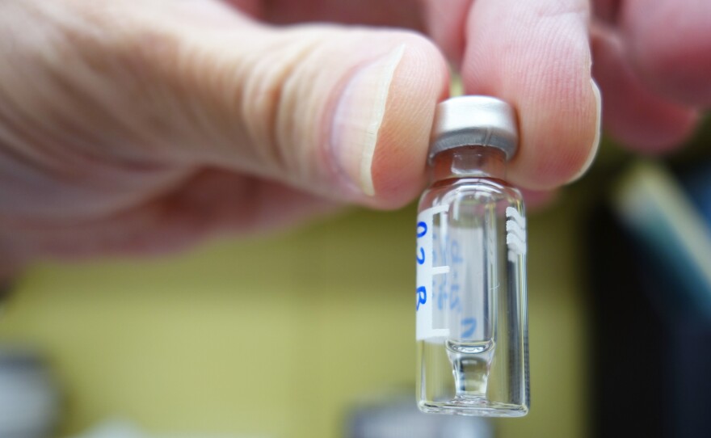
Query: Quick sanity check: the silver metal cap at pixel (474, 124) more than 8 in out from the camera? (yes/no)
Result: No.
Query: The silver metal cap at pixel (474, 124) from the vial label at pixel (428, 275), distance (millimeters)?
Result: 16 mm.
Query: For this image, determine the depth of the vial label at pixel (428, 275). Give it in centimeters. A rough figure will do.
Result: 10 cm.
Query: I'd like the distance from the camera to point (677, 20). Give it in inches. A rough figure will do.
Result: 5 in.
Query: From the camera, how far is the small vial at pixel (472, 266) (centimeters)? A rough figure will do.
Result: 11 cm.
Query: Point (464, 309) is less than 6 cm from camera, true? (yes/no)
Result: No.
